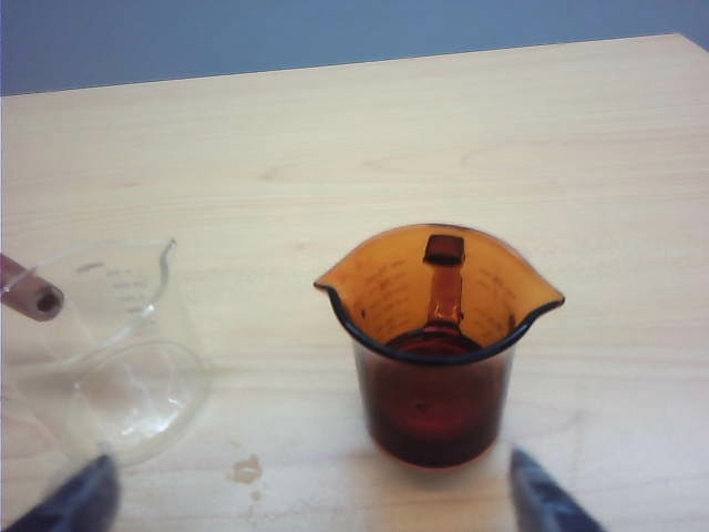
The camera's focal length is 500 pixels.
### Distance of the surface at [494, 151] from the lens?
Roughly 32.7 cm.

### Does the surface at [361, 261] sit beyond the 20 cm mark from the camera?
No.

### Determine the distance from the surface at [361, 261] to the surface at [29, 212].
26.2 cm or so.

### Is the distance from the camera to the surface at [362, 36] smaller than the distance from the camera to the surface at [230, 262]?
No.

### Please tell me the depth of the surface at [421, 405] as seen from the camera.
It's 14.2 cm away.

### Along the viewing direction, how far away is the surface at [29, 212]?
The surface at [29, 212] sits about 31.9 cm away.

